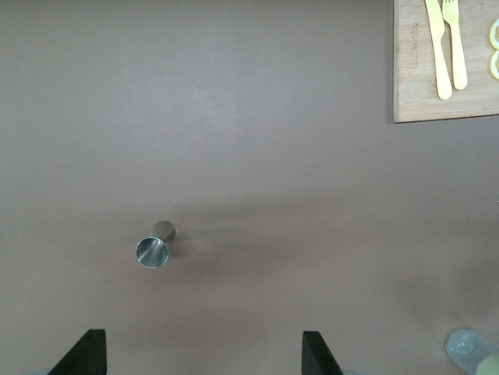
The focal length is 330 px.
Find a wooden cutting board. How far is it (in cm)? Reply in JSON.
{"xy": [417, 102], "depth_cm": 55.0}
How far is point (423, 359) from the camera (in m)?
0.672
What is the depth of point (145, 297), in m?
0.623
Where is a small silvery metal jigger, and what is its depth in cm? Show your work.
Pixel: (152, 251)
Opposite edges: (149, 237), (169, 254)
Size in the image = √((169 - 149)² + (254 - 237)²) = 26 px
True size ≈ 3.9 cm
Distance from the camera = focal length × true size / size in the image = 330 × 3.9 / 26 = 49.5 cm
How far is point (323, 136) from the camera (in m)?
0.574
